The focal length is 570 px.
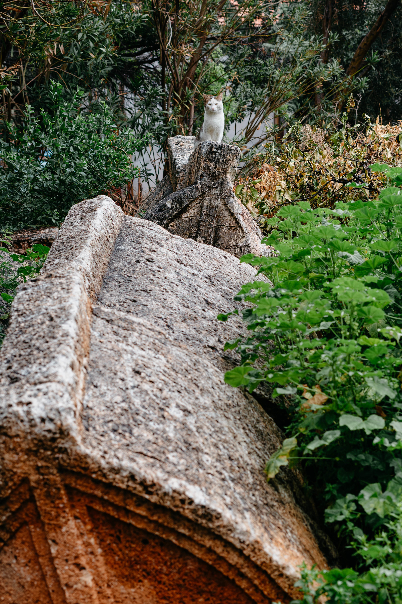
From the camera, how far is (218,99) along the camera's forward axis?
5689mm

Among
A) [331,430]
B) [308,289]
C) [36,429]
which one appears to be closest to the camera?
[36,429]

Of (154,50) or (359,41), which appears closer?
(154,50)

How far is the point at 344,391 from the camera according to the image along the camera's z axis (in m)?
1.57

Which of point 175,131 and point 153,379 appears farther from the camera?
point 175,131

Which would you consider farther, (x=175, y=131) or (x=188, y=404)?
(x=175, y=131)

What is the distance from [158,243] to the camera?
2.62m

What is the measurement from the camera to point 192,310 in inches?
85.5

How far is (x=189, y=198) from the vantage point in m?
3.58

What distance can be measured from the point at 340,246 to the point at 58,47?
5777mm

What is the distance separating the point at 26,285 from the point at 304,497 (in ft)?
3.49

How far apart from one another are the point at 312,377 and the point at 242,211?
210 centimetres

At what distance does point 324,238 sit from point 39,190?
348 centimetres

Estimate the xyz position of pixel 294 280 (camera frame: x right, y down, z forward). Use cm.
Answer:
(32, -7, 194)

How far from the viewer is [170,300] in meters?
2.16

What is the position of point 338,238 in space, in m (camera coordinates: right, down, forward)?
(0.51, -0.23, 2.08)

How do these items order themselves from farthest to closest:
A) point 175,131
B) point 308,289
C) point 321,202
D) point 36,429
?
point 175,131 > point 321,202 > point 308,289 > point 36,429

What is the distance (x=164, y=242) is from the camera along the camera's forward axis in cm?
268

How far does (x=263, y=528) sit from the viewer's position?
1.36m

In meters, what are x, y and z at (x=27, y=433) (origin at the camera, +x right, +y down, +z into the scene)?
(-0.36, 0.27, 1.17)

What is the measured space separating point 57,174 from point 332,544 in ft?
13.2

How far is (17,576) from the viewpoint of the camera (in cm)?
128

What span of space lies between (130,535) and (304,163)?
489 cm
